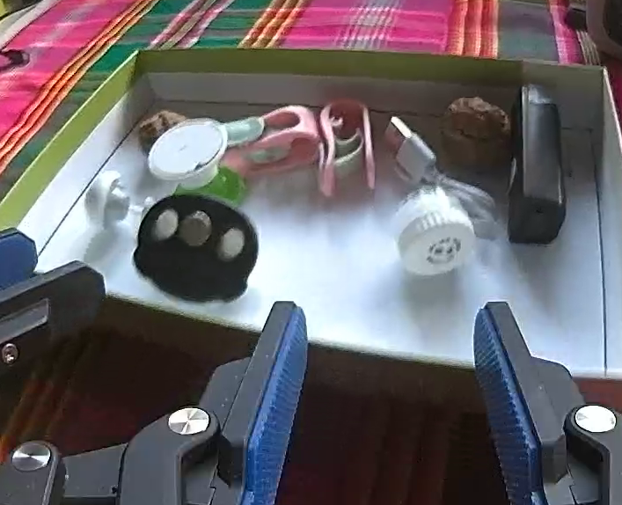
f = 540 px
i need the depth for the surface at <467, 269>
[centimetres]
19.2
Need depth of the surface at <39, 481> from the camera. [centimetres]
7.0
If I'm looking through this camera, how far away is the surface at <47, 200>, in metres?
0.232
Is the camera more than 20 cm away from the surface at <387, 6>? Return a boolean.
true
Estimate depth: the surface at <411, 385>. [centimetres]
14.8
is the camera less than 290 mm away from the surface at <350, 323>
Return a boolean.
true
